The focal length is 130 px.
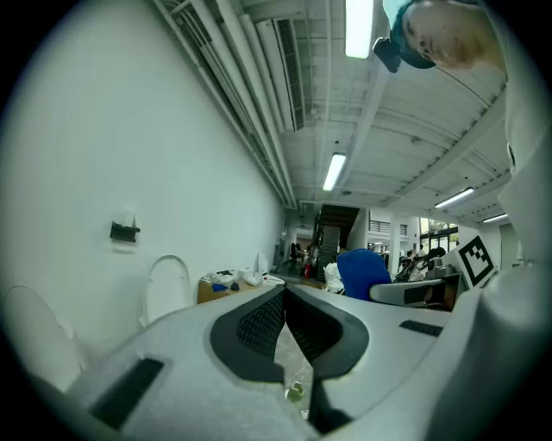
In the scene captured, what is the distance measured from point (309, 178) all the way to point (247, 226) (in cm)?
185.7

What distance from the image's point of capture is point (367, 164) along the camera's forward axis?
2.012 m

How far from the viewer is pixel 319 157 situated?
2.183m

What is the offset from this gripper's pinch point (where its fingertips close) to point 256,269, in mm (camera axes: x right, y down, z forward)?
(-477, 940, 2546)

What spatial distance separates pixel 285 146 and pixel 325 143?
675mm

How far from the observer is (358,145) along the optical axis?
1.532 metres

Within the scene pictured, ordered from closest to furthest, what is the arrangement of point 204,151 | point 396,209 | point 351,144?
point 204,151 < point 351,144 < point 396,209

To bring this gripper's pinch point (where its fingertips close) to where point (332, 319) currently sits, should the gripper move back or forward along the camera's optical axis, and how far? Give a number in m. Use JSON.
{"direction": "back", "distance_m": 0.056}

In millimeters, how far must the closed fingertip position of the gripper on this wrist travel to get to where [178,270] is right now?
1067

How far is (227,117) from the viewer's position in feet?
3.906

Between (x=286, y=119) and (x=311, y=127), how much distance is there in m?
0.477

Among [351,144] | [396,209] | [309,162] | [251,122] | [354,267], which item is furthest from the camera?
[396,209]

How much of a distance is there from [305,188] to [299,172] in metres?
0.733

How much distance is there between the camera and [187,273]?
84.7 centimetres

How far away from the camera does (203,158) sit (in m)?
1.050

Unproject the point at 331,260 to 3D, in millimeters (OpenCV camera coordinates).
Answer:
(1520, 1101, 3534)

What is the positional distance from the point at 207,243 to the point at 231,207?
0.570 m

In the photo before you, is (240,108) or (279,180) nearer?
(240,108)

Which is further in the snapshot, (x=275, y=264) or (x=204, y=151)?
(x=275, y=264)

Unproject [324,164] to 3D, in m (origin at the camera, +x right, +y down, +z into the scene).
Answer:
(0.890, -1.135, 2.333)

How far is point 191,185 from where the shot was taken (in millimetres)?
995

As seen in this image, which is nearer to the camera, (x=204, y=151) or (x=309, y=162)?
(x=204, y=151)

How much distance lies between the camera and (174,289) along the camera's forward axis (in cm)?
73.8

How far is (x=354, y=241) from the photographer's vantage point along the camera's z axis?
13.384 feet

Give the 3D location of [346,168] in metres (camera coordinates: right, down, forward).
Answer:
(1.211, -0.974, 2.098)

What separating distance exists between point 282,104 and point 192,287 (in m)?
2.163

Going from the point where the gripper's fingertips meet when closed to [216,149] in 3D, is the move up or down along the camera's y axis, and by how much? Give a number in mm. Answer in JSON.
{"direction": "up", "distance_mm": 817}
